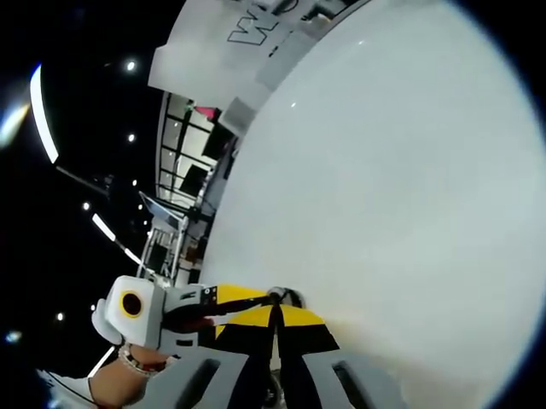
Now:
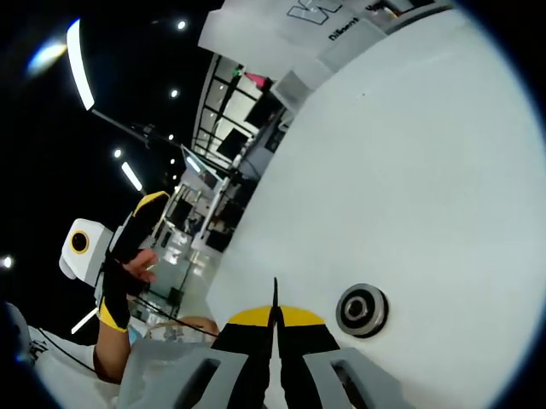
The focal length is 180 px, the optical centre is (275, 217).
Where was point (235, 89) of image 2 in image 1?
[189, 125]
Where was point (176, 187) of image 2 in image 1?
[148, 233]
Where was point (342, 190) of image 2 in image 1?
[268, 208]
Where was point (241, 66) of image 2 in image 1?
[192, 101]
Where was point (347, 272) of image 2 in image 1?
[274, 282]
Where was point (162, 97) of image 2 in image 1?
[121, 142]
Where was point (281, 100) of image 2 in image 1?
[230, 128]
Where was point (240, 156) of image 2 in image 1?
[202, 191]
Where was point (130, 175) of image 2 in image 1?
[101, 227]
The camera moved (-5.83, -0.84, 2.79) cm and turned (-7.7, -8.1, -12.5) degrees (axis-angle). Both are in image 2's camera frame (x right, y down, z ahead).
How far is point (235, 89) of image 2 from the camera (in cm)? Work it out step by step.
In image 1: (189, 125)
Lens distortion: too large to triangulate
Depth ≈ 280.5 cm
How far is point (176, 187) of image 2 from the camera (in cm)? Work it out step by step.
In image 1: (148, 233)
Lens distortion: too large to triangulate
Depth ≈ 476.3 cm
